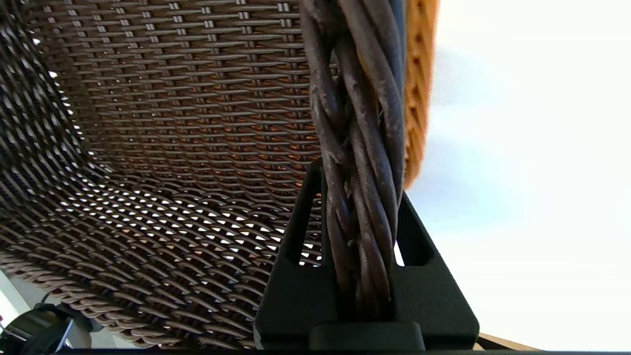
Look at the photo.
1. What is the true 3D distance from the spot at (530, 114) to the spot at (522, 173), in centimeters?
6.9 centimeters or so.
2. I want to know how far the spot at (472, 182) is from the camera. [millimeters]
Roughly 368 millimeters from the viewpoint.
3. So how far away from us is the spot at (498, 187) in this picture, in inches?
Somewhere near 14.4 inches.
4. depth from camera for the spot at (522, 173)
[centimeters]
The spot at (522, 173) sits about 35.4 centimeters away.
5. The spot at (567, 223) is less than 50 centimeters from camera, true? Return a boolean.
True
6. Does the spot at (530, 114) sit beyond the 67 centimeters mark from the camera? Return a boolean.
False
